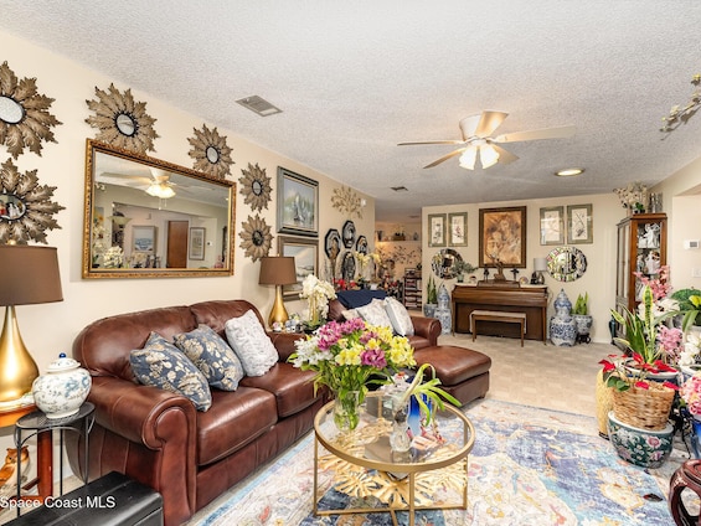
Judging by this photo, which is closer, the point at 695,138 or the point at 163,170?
the point at 163,170

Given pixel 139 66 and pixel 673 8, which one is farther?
pixel 139 66

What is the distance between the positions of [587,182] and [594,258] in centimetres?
152

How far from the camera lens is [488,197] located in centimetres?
599

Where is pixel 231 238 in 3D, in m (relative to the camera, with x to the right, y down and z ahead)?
(-1.09, -0.22, 3.20)

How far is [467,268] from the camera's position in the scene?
6.57 m

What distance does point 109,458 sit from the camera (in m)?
1.72

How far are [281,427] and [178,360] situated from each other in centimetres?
79

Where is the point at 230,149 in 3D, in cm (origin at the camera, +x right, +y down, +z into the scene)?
(-111, -105, 321)

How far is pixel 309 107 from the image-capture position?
8.61 ft

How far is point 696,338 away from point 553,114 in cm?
187

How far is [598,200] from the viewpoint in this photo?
18.8 feet

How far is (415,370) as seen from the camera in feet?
10.1

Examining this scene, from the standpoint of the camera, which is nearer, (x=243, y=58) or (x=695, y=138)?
(x=243, y=58)

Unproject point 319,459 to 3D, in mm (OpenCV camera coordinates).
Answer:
(-176, 1111, 1970)

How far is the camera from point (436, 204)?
6.65 metres

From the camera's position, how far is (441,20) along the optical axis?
5.48 ft

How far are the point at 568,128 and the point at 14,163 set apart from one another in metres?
3.26

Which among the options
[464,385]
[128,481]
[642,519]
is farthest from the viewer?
[464,385]

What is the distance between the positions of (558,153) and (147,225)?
3.89 metres

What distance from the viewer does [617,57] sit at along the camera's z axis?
1.96 m

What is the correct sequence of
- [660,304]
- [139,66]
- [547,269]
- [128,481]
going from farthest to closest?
[547,269] → [660,304] → [139,66] → [128,481]

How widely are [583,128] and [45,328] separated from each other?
4.14 metres
